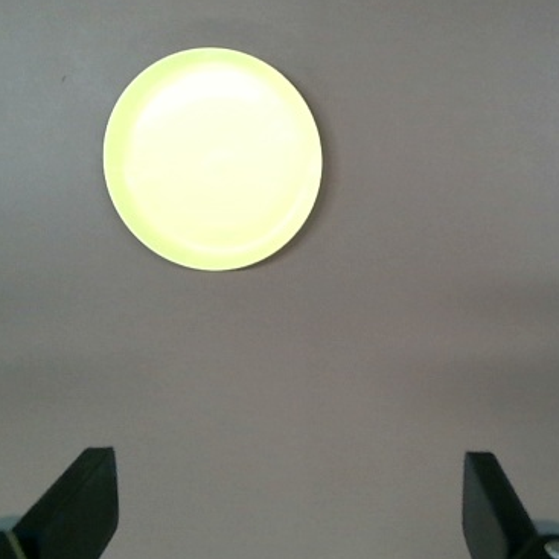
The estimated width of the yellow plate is 18cm.
